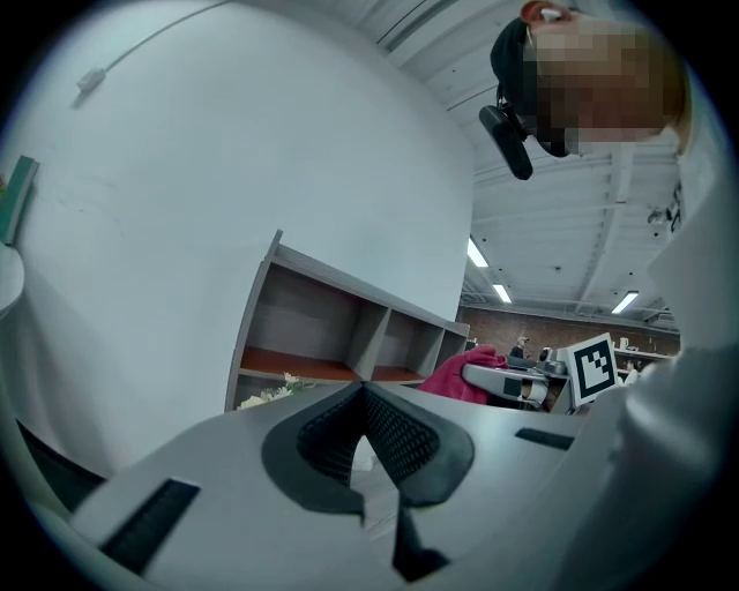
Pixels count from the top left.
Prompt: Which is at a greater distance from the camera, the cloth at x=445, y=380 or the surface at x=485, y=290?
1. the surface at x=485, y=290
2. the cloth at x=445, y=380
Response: 1

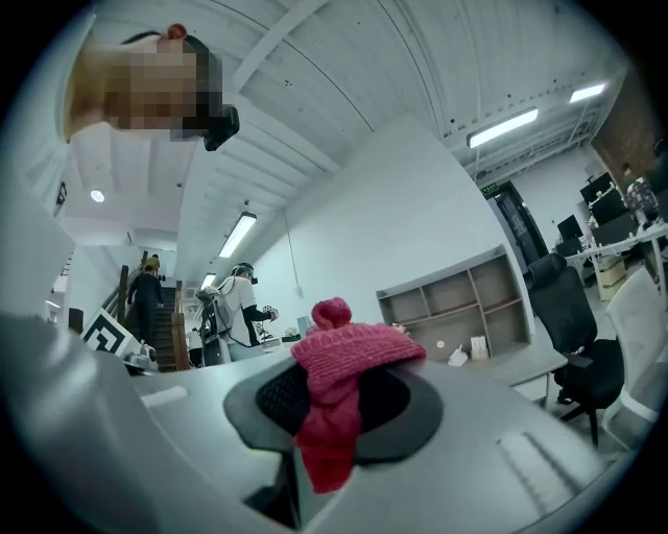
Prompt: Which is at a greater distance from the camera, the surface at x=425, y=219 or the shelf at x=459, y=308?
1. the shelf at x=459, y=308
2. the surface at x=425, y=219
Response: 2

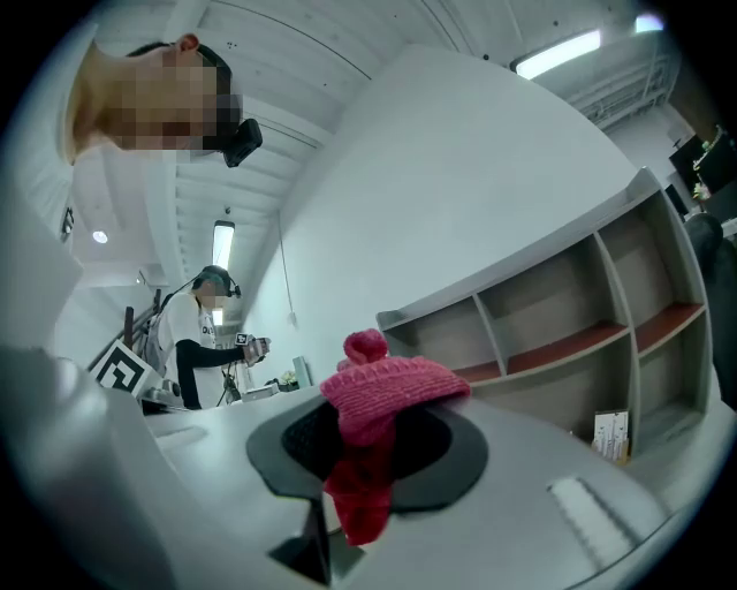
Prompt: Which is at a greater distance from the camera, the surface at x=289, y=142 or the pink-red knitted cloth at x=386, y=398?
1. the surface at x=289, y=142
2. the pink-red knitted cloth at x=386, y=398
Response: 1

